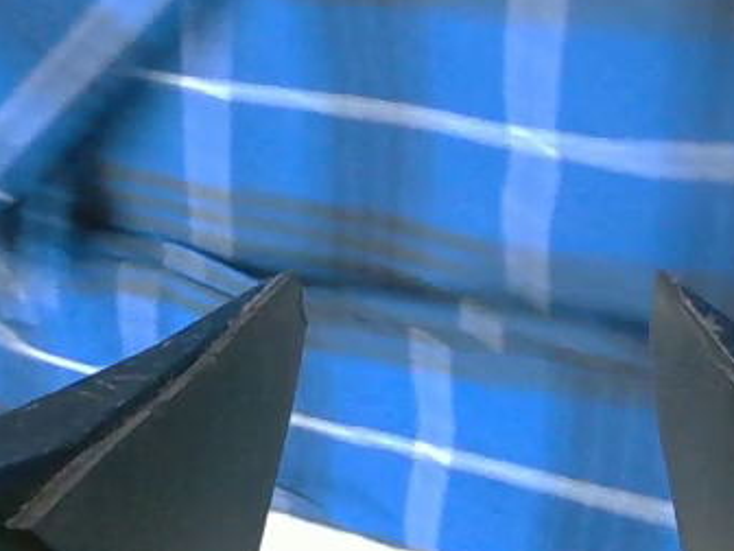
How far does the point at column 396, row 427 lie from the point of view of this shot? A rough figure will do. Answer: approx. 31 centimetres
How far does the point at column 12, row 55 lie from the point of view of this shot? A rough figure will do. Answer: approx. 30 centimetres
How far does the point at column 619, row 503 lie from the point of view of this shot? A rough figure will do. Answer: approx. 28 centimetres
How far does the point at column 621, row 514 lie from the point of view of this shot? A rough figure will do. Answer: approx. 28 centimetres
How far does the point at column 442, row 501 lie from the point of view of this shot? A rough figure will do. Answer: approx. 32 centimetres
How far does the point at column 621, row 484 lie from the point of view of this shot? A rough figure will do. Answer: approx. 28 centimetres
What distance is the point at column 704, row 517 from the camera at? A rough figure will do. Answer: approx. 11 centimetres
